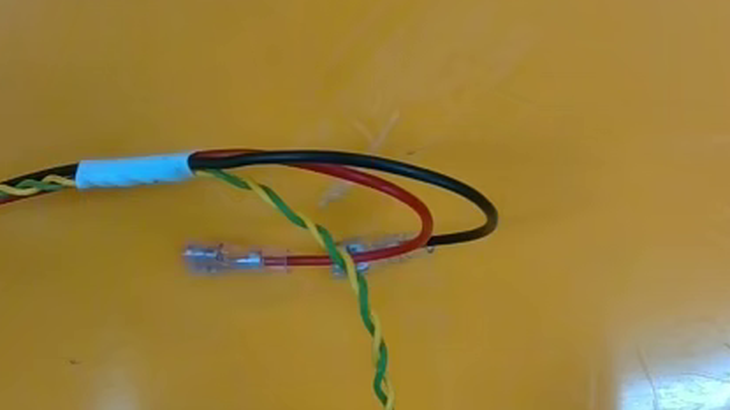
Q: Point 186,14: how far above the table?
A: 0 mm.
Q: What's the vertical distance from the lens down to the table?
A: 139 mm.
